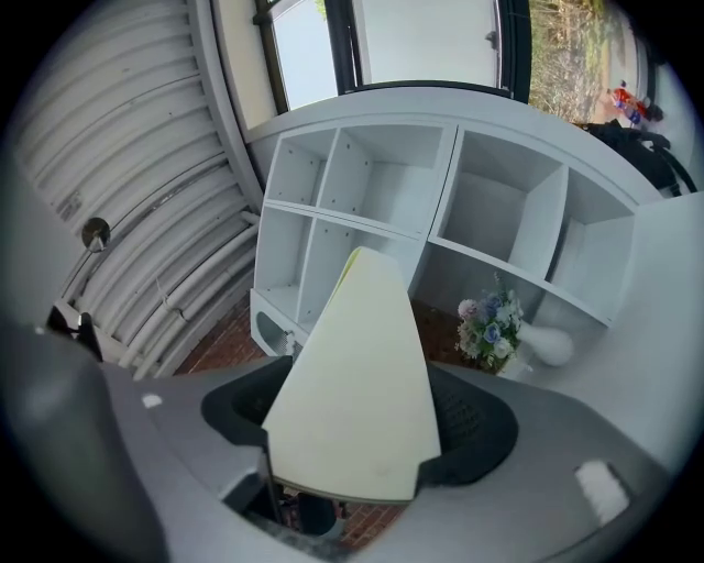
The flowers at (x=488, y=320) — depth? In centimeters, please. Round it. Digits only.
32
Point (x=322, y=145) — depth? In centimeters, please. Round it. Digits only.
52
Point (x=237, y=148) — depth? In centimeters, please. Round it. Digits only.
88
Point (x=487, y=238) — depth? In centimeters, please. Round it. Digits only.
53
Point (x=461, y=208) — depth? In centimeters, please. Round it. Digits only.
53
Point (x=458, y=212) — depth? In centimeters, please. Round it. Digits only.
55
